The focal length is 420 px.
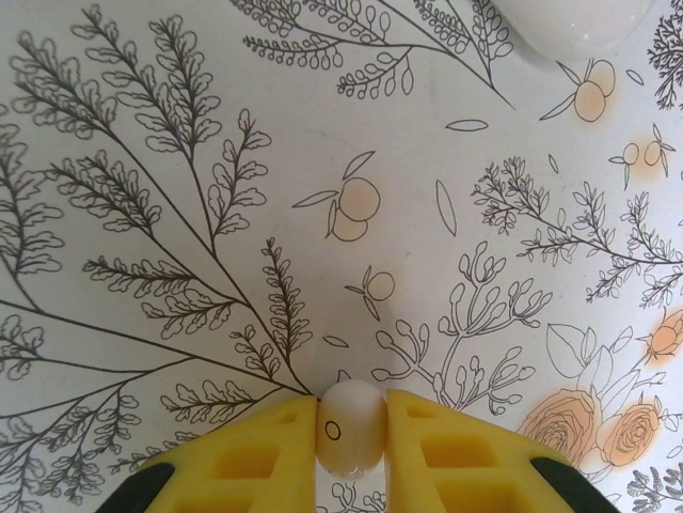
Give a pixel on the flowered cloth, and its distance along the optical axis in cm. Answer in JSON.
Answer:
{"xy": [212, 213], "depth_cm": 7.6}

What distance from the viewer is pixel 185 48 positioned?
0.068 m

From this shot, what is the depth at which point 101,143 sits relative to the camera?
6.7 cm

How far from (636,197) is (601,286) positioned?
2.8cm

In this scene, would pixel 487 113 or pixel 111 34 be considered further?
pixel 487 113

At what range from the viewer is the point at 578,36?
9.1cm

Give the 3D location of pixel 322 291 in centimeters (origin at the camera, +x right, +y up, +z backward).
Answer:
(-0.5, -0.7, -8.9)

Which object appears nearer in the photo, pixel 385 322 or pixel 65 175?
pixel 65 175

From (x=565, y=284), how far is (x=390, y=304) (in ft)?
0.183

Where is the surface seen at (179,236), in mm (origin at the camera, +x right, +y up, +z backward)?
(-30, 4, -75)

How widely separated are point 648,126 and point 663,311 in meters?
0.064

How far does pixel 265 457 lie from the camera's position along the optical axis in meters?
0.072

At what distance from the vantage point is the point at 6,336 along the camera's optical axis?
2.71 inches

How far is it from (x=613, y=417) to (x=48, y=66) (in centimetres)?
18.1

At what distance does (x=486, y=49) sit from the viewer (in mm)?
88

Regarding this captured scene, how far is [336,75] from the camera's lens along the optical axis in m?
0.078

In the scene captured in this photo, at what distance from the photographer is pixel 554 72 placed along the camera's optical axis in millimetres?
97

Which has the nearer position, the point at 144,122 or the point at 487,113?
the point at 144,122
